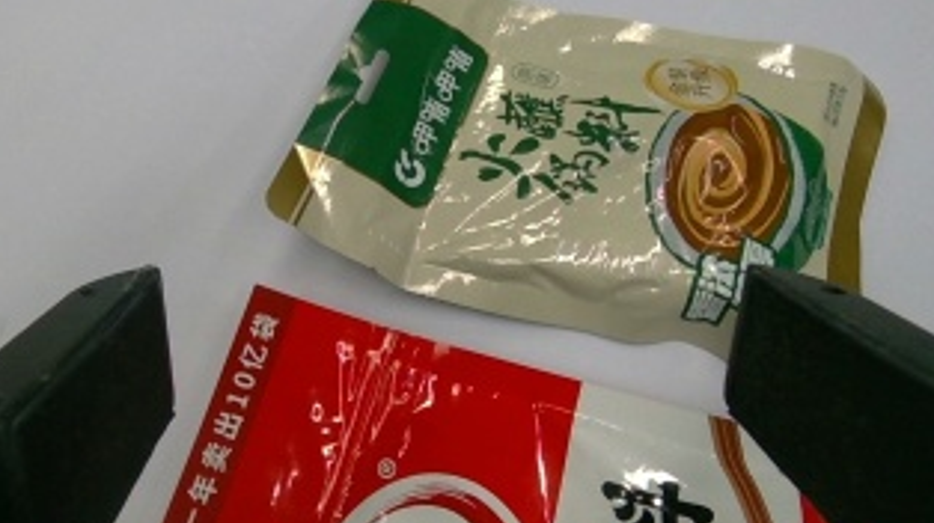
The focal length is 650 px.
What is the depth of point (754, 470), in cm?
16.9
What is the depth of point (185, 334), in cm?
21.6
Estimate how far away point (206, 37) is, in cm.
26.7
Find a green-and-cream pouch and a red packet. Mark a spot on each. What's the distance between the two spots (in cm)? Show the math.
Green-and-cream pouch: pixel (578, 182), depth: about 20.7 cm
Red packet: pixel (462, 494), depth: about 18.0 cm
Difference in the image plane: about 9.9 cm
Depth difference = 20.7 - 18.0 = 2.7 cm
Total distance = sqrt(difference in the image plane^2 + depth difference^2) = sqrt(9.9^2 + 2.7^2) = 10.3 cm
